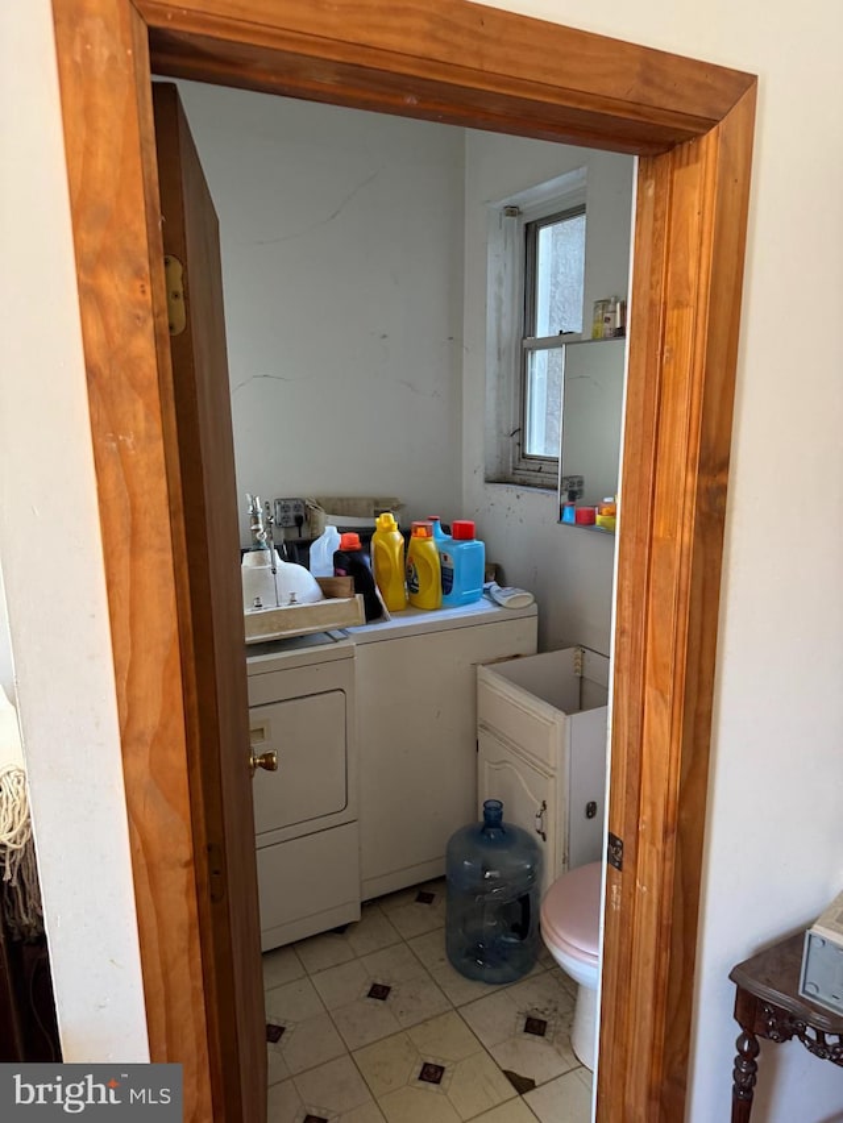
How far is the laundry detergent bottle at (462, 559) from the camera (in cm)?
241.4
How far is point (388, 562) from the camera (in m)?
2.373
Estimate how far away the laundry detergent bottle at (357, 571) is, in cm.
228.1
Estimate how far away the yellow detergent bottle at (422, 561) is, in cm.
237.3
